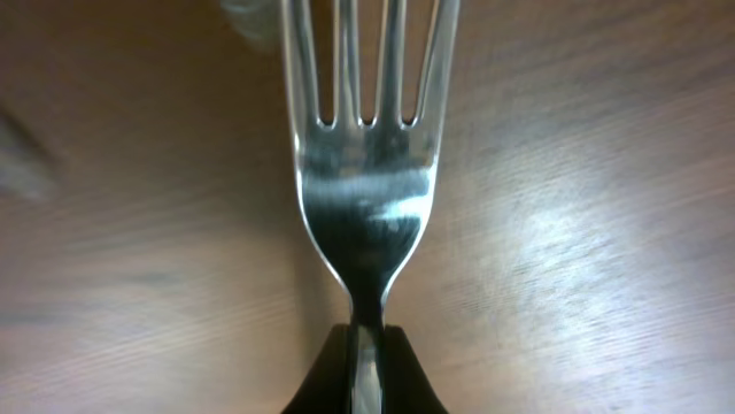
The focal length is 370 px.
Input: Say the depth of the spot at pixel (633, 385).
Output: Depth: 13.8 cm.
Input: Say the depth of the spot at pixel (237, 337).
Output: Depth: 13.3 cm.
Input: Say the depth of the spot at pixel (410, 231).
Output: Depth: 8.9 cm.
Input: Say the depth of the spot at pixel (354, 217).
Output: Depth: 8.8 cm.
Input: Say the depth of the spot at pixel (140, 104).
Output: Depth: 9.4 cm.
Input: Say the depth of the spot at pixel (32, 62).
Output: Depth: 9.1 cm.
